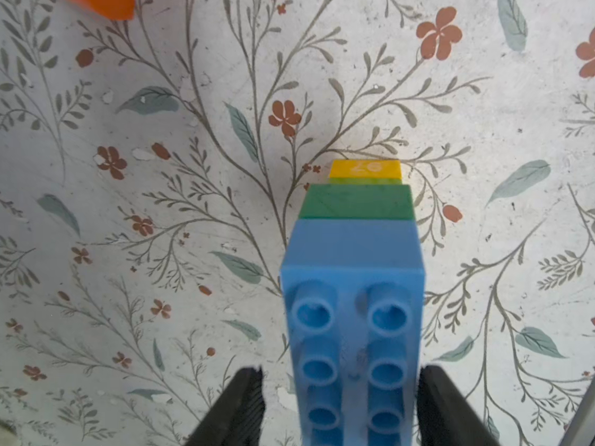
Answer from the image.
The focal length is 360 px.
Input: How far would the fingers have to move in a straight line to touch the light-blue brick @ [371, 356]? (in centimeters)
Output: 1.7 centimeters from the fingertips.
